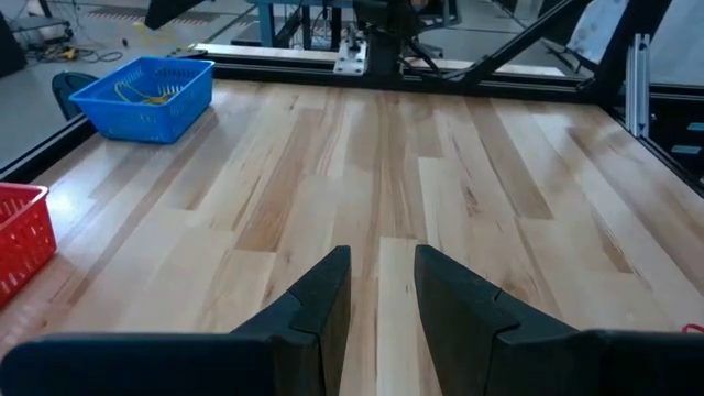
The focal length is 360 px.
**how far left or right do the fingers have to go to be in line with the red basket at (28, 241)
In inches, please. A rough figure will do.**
It's 10in to the left.

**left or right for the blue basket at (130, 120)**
My answer: left.

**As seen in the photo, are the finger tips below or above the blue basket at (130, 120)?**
The finger tips appear below the blue basket at (130, 120) in the photo.

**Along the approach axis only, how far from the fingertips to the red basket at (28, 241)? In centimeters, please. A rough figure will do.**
Something like 14cm.

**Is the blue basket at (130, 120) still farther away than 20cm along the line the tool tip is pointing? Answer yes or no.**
Yes

